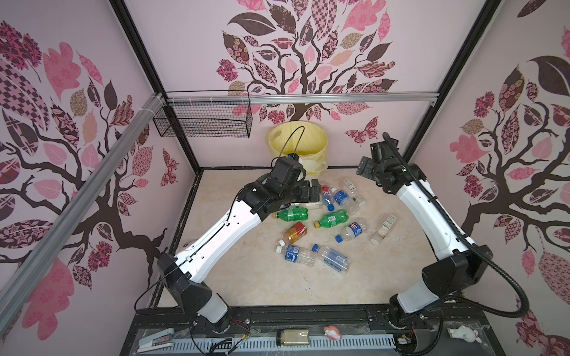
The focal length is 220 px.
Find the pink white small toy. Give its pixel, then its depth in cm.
(332, 332), 68.4 cm
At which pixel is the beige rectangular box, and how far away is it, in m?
(290, 337), 0.690 m
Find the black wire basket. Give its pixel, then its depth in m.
(224, 109), 0.943 m
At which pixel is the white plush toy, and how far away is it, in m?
(465, 333), 0.705 m
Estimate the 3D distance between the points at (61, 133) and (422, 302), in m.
1.005
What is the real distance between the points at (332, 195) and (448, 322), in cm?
63.4
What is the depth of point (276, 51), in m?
0.817
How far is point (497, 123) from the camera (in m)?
0.703
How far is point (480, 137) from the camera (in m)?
0.766
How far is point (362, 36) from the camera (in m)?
0.783
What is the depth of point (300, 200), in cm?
63.1
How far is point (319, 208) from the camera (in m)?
1.045
